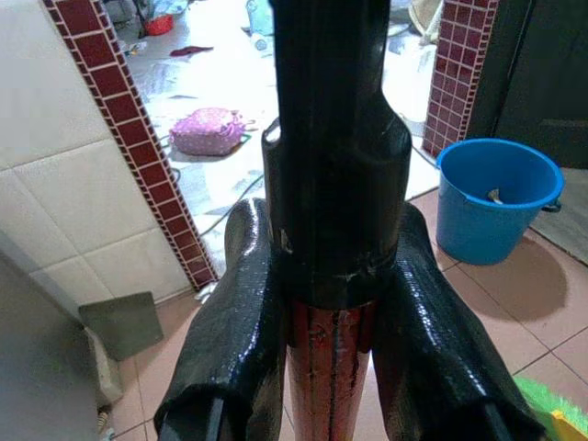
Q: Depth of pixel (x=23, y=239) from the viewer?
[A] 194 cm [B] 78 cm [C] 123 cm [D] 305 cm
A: B
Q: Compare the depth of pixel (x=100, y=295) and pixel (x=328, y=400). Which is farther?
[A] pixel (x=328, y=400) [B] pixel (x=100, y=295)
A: B
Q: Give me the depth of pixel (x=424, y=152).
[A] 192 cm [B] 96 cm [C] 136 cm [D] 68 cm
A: C
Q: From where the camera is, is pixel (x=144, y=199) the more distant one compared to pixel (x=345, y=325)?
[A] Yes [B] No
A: A
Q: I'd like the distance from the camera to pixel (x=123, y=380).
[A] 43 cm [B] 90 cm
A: B
